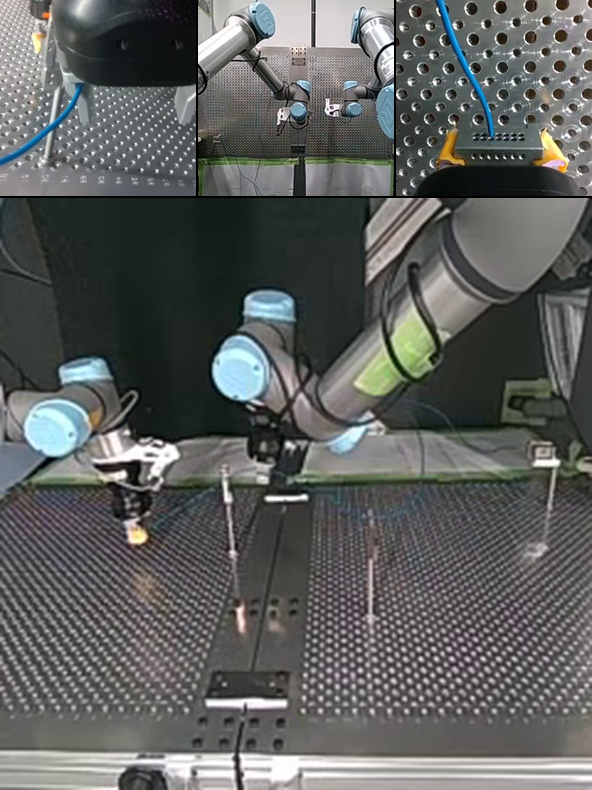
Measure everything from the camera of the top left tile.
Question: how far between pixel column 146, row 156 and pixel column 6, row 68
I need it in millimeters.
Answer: 245 millimeters

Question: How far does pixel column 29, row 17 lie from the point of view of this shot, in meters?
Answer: 0.544 meters

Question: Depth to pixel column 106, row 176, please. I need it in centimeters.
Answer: 27.8 centimeters

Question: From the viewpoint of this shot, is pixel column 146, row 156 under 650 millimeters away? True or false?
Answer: True

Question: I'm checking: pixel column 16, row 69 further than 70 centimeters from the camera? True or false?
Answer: False

